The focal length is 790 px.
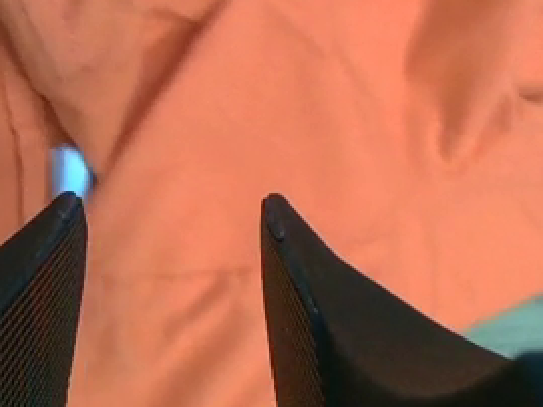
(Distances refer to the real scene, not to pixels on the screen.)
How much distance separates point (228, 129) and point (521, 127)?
168 millimetres

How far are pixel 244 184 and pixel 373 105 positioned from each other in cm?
6.1

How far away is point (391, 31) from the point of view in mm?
291

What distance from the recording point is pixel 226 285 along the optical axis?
0.285 m

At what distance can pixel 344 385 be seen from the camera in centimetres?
6.8

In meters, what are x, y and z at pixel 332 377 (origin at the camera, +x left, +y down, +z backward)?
(-0.005, 0.015, -0.073)

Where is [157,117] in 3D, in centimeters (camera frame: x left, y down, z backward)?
(3.4, -2.6, -23.2)

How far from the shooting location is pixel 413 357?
0.259ft

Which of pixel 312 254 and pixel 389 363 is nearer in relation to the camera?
pixel 389 363

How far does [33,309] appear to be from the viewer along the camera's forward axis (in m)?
0.100

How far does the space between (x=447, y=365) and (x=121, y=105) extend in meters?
0.164

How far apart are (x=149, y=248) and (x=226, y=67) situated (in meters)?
0.065

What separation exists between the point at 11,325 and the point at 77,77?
0.413 feet

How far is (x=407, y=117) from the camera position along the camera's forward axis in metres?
0.315

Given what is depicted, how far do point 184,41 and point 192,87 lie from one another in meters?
0.014

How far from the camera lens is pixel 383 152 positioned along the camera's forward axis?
0.312m

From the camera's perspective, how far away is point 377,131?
30.3 cm

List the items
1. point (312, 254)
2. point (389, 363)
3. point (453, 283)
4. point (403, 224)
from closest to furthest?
1. point (389, 363)
2. point (312, 254)
3. point (403, 224)
4. point (453, 283)

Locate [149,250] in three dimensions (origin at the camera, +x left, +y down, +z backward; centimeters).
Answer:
(4.0, 1.5, -25.9)

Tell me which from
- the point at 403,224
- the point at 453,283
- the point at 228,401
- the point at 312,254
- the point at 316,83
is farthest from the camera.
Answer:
the point at 453,283

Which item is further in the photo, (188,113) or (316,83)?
(316,83)

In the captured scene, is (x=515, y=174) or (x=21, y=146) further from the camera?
(x=515, y=174)

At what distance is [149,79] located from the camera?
0.757ft
